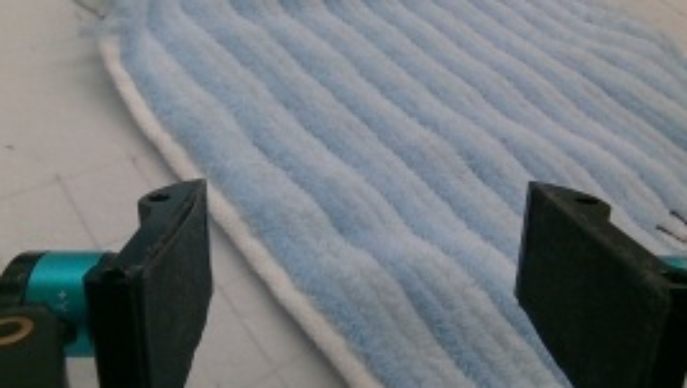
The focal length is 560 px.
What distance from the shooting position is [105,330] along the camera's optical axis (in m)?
0.066

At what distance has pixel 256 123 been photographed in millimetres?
174

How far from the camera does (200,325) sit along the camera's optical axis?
8.9 cm

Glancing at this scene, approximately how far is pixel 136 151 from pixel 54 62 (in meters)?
0.047

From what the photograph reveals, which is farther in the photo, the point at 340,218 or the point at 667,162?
the point at 667,162

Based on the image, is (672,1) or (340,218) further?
(672,1)

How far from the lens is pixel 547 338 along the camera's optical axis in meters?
0.095

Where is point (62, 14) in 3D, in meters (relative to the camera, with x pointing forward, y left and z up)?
(0.185, 0.097, 0.062)

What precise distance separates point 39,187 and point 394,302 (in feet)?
0.310

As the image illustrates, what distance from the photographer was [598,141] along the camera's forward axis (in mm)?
219

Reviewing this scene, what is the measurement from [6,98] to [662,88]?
26.8 centimetres

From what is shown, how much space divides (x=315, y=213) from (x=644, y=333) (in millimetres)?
96

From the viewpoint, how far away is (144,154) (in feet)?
0.500

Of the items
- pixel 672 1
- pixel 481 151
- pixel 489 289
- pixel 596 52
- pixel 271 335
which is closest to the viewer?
pixel 271 335

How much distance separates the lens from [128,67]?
0.575ft

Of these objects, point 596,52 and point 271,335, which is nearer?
point 271,335

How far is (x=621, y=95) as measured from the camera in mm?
246

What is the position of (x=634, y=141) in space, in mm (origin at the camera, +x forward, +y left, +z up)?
(226, -115, 21)

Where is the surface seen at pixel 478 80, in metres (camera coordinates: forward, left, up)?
(0.227, -0.054, 0.046)

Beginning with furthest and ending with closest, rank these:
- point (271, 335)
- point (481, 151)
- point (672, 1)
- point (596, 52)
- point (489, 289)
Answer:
point (672, 1) > point (596, 52) > point (481, 151) > point (489, 289) > point (271, 335)

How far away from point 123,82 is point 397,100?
0.308ft

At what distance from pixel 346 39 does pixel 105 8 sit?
9.0 centimetres

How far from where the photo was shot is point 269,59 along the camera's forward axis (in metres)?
0.198
